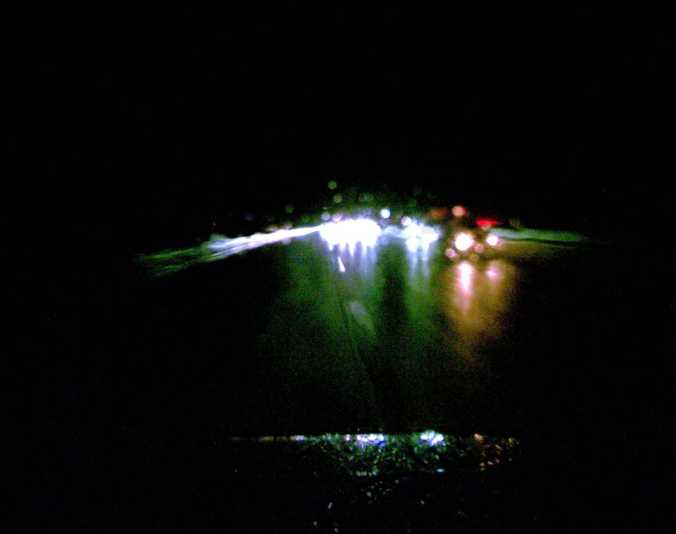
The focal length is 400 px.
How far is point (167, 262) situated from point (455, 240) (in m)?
13.7

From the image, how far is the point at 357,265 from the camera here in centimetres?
1604

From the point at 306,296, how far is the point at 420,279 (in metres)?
4.08

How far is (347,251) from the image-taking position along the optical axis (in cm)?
2436

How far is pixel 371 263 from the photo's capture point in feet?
54.9

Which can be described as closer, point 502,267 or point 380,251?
point 502,267

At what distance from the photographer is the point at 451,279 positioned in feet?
39.2

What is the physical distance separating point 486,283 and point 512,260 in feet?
21.4

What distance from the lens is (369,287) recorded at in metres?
10.7

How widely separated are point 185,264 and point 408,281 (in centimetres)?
659

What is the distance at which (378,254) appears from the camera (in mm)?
21649

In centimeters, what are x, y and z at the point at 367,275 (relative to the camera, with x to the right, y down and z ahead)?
(93, 27, 1305)

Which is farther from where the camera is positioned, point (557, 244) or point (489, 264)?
point (557, 244)

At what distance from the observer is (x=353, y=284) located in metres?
11.3

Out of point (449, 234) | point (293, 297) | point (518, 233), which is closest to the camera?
point (293, 297)

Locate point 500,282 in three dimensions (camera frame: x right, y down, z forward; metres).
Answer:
(4.35, 0.39, 11.25)

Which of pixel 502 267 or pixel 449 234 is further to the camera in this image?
pixel 449 234

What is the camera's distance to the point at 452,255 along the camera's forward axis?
1980cm

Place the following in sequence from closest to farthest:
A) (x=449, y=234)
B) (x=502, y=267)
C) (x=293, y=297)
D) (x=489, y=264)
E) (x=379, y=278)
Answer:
(x=293, y=297), (x=379, y=278), (x=502, y=267), (x=489, y=264), (x=449, y=234)

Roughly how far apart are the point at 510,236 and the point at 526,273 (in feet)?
60.1

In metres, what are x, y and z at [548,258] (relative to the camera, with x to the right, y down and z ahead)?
(8.84, -0.41, 17.59)

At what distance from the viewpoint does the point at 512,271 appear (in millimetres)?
13351

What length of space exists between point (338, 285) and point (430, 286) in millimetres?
2377
